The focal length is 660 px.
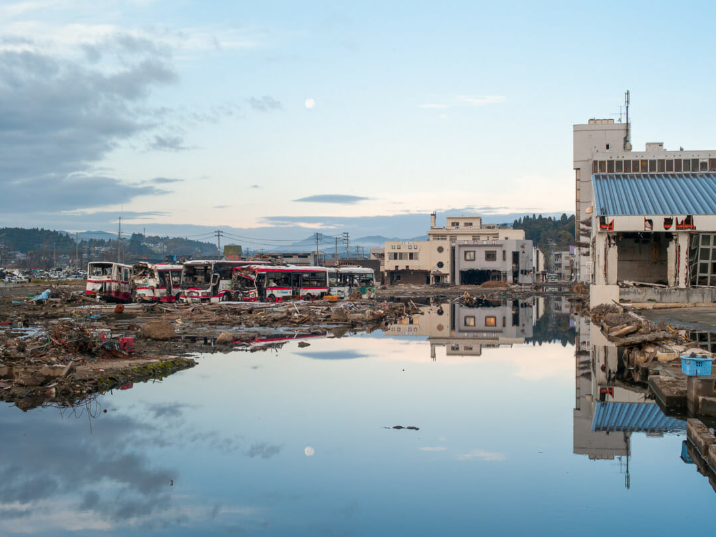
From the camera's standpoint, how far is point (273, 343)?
23072mm

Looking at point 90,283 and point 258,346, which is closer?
point 258,346

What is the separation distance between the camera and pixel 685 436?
398 inches

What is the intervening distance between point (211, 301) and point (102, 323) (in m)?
14.3

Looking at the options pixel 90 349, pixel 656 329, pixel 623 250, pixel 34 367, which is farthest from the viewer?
pixel 623 250

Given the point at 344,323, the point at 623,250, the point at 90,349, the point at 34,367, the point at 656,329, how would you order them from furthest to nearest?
the point at 623,250, the point at 344,323, the point at 656,329, the point at 90,349, the point at 34,367

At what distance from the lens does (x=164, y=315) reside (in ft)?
110

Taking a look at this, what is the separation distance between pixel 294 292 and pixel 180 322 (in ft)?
54.3

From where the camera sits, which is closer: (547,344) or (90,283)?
(547,344)

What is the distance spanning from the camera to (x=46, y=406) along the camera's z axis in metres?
12.6

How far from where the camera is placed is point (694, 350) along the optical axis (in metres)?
12.5

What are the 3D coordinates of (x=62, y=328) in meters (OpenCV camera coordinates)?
(-7.68, 1.56, 17.29)

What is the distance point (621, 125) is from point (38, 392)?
69.6 meters

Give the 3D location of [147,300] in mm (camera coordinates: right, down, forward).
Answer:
(-14000, 2126, 44093)

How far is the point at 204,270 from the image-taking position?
143 ft

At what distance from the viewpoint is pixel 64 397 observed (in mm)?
13234

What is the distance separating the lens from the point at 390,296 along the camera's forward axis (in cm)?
6065

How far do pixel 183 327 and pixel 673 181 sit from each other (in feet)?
93.4

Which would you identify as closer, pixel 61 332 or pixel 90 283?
pixel 61 332

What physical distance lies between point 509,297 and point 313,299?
2071cm

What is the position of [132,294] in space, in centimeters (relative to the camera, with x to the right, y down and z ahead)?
(-1518, 175, 4470)

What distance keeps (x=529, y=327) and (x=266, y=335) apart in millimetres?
12147

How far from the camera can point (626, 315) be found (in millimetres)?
25662
